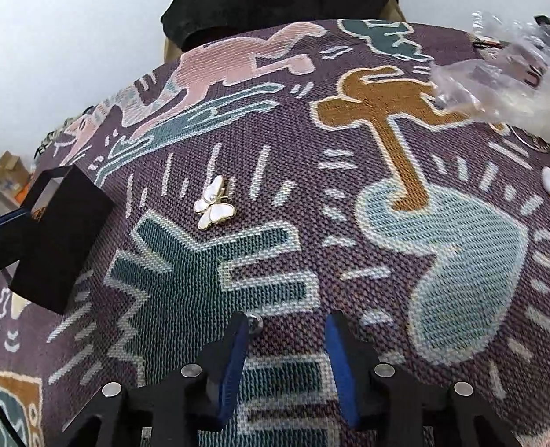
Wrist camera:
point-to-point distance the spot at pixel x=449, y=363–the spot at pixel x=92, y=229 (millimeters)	275
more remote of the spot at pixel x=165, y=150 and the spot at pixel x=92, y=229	spot at pixel x=165, y=150
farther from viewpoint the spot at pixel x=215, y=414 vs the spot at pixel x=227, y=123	spot at pixel x=227, y=123
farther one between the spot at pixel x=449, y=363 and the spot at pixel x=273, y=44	spot at pixel x=273, y=44
